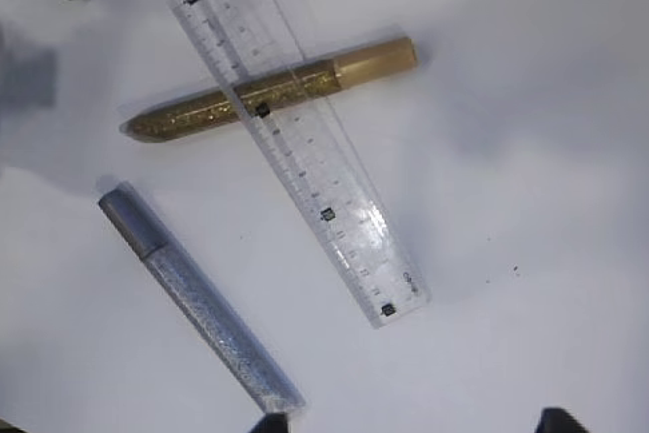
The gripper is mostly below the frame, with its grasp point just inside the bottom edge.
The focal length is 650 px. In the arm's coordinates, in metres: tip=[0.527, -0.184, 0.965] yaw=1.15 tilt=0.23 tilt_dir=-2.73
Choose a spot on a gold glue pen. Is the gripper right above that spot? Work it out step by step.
Gold glue pen: pixel (323, 76)
Going straight down, the gripper lands at: (467, 247)
Error right in the picture ~ -0.060 m
Error up in the picture ~ 0.070 m
Picture right, in the arm's axes = (cos(yaw), sin(yaw)) = (cos(1.15), sin(1.15)) = (0.408, 0.913)
Picture up, in the arm's axes = (-sin(yaw), cos(yaw)) = (-0.913, 0.408)
Move = error right * picture right + error up * picture up = -0.060 * (0.408, 0.913) + 0.070 * (-0.913, 0.408) = (-0.088, -0.026) m
New position = tip + move = (0.527, -0.184) + (-0.088, -0.026) = (0.439, -0.210) m
Length of the move = sqrt((-0.088)**2 + (-0.026)**2) = 0.092 m
Lined up (within 0.02 m)? 0.092 >= 0.02, so no
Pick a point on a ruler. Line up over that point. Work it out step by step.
Ruler: pixel (241, 35)
Going straight down, the gripper lands at: (467, 247)
Error right in the picture ~ -0.097 m
Error up in the picture ~ 0.086 m
Picture right, in the arm's axes = (cos(yaw), sin(yaw)) = (cos(1.15), sin(1.15)) = (0.408, 0.913)
Picture up, in the arm's axes = (-sin(yaw), cos(yaw)) = (-0.913, 0.408)
Move = error right * picture right + error up * picture up = -0.097 * (0.408, 0.913) + 0.086 * (-0.913, 0.408) = (-0.118, -0.053) m
New position = tip + move = (0.527, -0.184) + (-0.118, -0.053) = (0.409, -0.237) m
Length of the move = sqrt((-0.118)**2 + (-0.053)**2) = 0.129 m
Lined up already (within 0.02 m)? 0.129 >= 0.02, so no
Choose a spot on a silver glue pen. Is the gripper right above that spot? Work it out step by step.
Silver glue pen: pixel (168, 263)
Going straight down, the gripper lands at: (467, 247)
Error right in the picture ~ -0.134 m
Error up in the picture ~ -0.011 m
Picture right, in the arm's axes = (cos(yaw), sin(yaw)) = (cos(1.15), sin(1.15)) = (0.408, 0.913)
Picture up, in the arm's axes = (-sin(yaw), cos(yaw)) = (-0.913, 0.408)
Move = error right * picture right + error up * picture up = -0.134 * (0.408, 0.913) + (-0.011) * (-0.913, 0.408) = (-0.045, -0.127) m
New position = tip + move = (0.527, -0.184) + (-0.045, -0.127) = (0.482, -0.311) m
Length of the move = sqrt((-0.045)**2 + (-0.127)**2) = 0.135 m
Lined up (within 0.02 m)? 0.135 >= 0.02, so no
